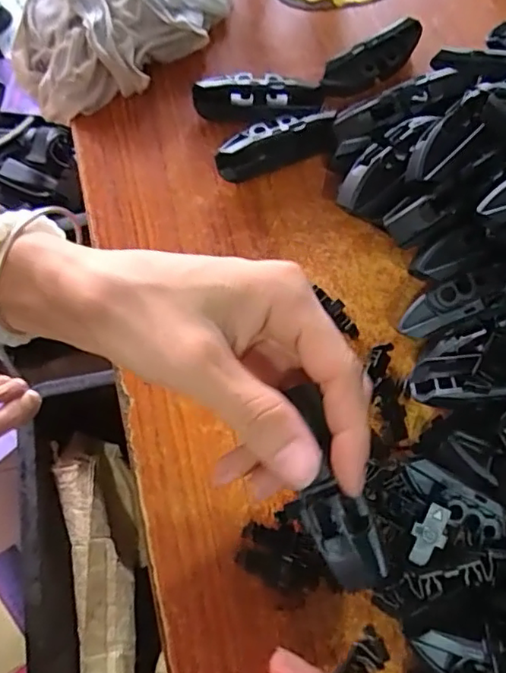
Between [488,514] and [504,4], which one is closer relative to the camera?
[488,514]

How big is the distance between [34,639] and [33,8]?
1.671 ft

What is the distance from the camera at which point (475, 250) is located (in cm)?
25.9

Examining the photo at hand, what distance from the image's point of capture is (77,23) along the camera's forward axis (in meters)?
0.336

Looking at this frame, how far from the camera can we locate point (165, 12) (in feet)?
1.100

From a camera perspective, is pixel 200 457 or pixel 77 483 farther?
pixel 77 483

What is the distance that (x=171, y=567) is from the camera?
0.253 meters

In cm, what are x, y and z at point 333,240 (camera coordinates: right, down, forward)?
(4.4, -5.1, 30.8)

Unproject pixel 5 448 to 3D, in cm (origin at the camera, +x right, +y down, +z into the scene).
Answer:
(-23.7, 11.0, 58.6)

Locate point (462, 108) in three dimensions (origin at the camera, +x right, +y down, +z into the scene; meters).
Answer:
(0.099, -0.108, 0.265)

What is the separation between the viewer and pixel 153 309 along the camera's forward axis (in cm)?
19.4

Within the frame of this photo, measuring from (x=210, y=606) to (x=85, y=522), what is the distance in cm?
35.4

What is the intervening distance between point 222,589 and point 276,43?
31.3 cm

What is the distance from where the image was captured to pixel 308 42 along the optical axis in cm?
35.7

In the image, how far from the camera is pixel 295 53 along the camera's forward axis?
356 mm

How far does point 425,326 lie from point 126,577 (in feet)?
1.427

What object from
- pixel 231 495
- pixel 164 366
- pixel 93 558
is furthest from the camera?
pixel 93 558

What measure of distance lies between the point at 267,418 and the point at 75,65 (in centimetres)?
25.0

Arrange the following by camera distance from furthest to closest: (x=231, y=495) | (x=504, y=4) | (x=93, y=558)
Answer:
1. (x=93, y=558)
2. (x=504, y=4)
3. (x=231, y=495)

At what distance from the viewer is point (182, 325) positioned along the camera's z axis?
192 mm

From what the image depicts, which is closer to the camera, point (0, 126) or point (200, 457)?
point (200, 457)

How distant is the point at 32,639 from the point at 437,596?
45.7 cm

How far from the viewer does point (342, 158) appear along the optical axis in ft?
0.992
